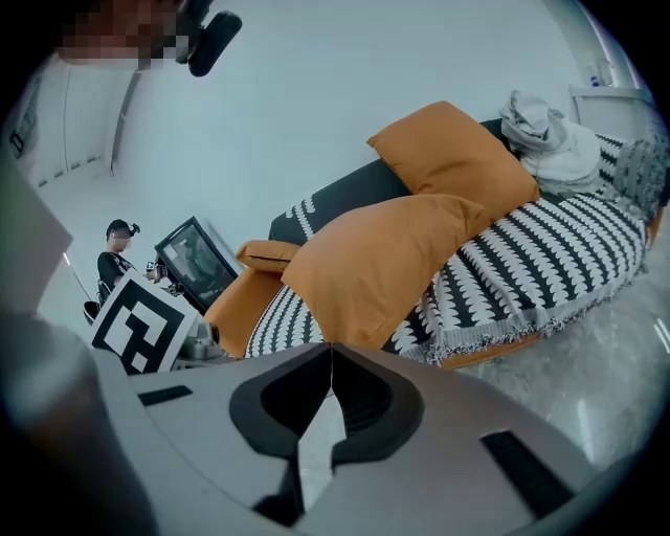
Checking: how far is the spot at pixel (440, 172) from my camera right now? 38.0 cm
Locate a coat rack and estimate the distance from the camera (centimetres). I can't answer that: there isn't a coat rack in the photo.
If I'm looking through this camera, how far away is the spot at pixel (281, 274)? 83.7 cm
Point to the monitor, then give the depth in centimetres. (194, 263), 97.5 cm
